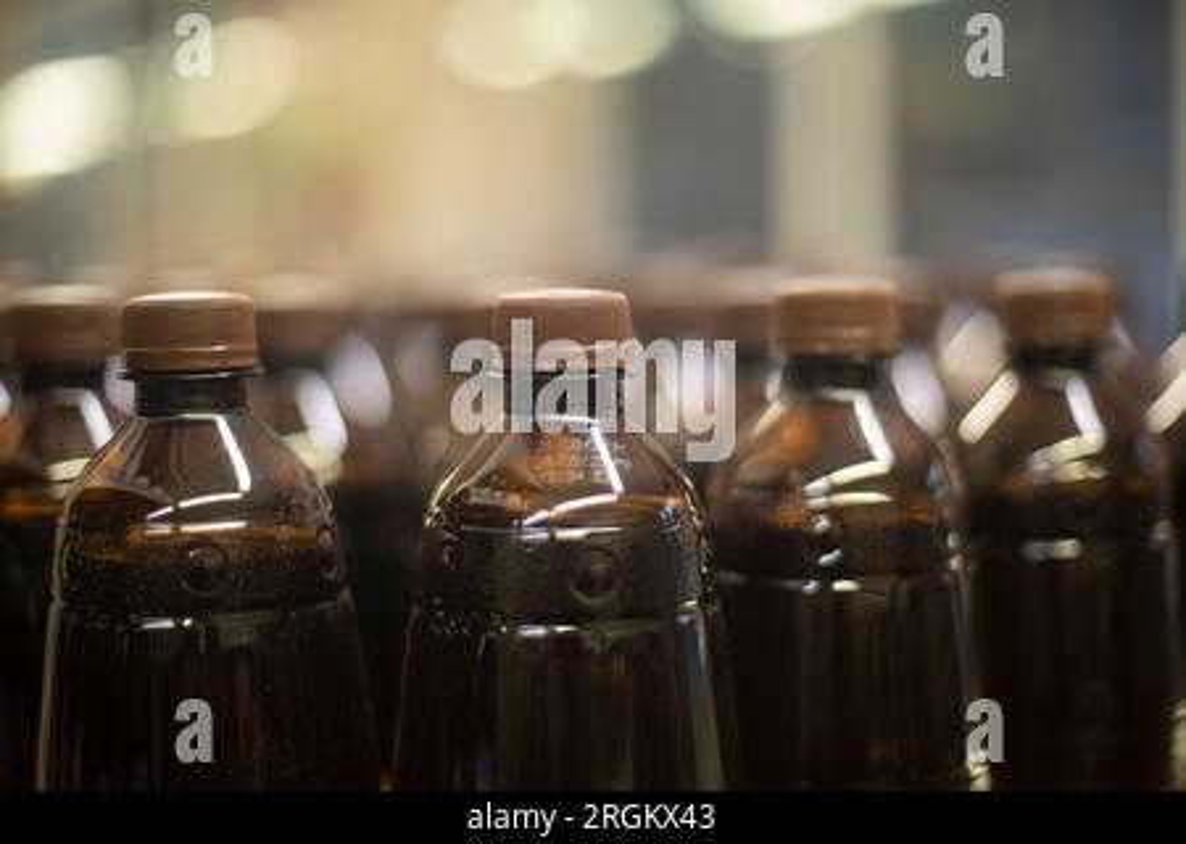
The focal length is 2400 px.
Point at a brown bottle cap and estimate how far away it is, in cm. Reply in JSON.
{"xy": [565, 317], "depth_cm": 53.5}
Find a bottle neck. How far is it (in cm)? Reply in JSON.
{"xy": [562, 396], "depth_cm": 54.4}
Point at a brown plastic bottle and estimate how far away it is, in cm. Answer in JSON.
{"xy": [842, 563], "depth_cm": 58.4}
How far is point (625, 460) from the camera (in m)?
0.55
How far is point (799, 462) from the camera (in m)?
0.59
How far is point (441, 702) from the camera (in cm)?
54.4
